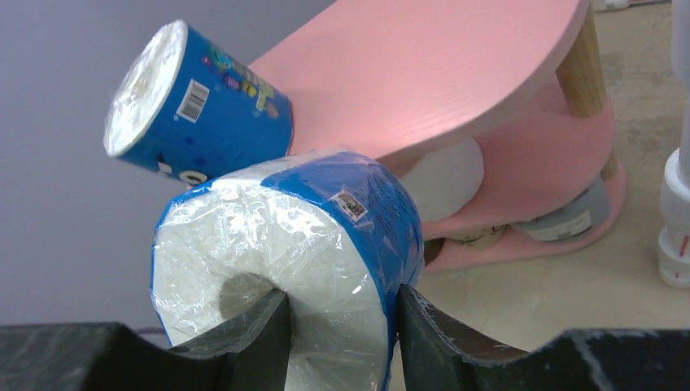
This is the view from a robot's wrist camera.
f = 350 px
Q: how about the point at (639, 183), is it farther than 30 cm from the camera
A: Yes
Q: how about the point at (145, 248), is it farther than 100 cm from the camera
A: No
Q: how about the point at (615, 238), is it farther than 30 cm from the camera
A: Yes
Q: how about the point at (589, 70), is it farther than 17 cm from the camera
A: Yes
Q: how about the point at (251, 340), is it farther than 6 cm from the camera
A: Yes
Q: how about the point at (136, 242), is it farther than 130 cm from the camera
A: No
